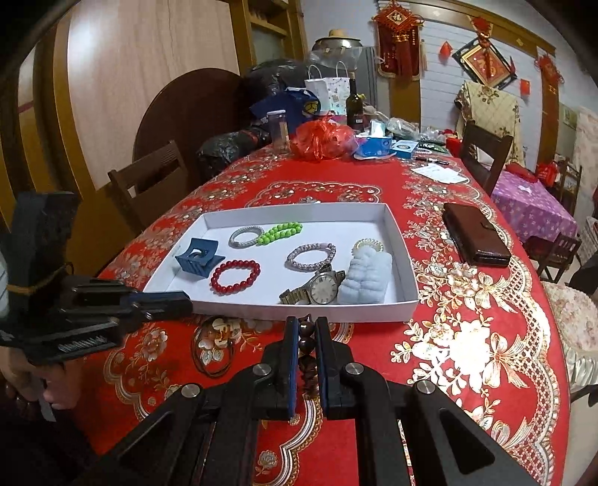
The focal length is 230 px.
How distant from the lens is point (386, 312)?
21.2 cm

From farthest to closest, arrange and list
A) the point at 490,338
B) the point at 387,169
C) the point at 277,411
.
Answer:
the point at 387,169, the point at 490,338, the point at 277,411

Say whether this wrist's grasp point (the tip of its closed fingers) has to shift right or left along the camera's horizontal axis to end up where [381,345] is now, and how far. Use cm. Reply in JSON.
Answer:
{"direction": "right", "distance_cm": 7.9}

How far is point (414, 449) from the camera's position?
4.9 cm

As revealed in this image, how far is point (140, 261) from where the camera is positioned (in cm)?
38.2

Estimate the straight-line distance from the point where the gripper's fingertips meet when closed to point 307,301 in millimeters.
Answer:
120

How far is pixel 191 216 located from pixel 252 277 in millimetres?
309

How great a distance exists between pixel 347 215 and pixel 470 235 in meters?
0.21

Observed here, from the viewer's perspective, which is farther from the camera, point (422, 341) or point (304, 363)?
point (422, 341)

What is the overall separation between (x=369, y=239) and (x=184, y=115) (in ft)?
4.09

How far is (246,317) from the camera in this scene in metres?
0.24

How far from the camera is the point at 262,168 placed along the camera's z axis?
68.8cm

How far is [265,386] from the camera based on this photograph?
7.2 cm

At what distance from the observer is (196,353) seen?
8.77 inches

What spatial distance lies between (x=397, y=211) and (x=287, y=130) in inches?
24.67

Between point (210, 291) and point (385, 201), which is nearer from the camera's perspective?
point (210, 291)

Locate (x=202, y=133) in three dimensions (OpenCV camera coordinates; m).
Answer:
(-0.559, -0.754, 1.077)

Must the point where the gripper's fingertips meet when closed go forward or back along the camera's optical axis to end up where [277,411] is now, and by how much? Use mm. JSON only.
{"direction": "back", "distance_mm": 66}

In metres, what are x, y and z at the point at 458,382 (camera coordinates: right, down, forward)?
(0.148, 0.110, 0.159)

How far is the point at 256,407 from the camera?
0.06 meters

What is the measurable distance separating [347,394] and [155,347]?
0.843 feet

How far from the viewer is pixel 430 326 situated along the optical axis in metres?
0.21

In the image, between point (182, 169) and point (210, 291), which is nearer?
point (210, 291)

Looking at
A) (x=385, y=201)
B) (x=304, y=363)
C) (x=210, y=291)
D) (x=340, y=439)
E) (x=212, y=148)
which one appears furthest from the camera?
(x=212, y=148)

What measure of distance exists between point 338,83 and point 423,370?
1.19 m

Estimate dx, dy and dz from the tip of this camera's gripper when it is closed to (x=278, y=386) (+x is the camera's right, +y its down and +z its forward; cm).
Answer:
(-0.9, 0.5, -5.7)

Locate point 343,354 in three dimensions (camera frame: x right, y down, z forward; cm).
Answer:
(1.8, 3.7, 9.2)
